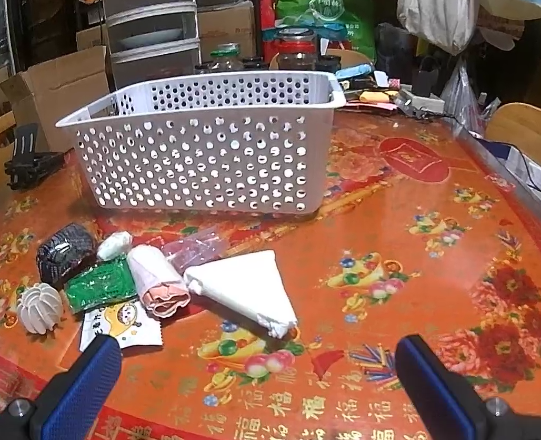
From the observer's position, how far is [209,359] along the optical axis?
213mm

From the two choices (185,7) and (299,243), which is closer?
(299,243)

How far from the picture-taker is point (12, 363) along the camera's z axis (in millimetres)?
190

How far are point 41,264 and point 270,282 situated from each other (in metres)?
0.212

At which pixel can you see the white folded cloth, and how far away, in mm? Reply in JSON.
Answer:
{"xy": [244, 291], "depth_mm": 234}

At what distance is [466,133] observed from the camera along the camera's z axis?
2.045 feet

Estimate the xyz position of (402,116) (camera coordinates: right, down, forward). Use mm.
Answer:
(312, -248, 694)

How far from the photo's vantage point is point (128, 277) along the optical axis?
259 mm

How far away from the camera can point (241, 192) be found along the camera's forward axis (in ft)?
1.069

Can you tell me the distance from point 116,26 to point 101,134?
569mm

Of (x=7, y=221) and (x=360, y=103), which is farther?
(x=360, y=103)

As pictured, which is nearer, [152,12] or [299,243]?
[299,243]

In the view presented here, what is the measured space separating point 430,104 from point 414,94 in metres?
0.056

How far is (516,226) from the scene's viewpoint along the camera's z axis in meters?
0.335

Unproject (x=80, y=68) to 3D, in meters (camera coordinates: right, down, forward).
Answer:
(-0.409, -0.341, 0.565)

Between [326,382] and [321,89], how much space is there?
0.374 m

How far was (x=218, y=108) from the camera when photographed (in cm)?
26.9

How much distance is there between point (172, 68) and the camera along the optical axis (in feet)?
2.416
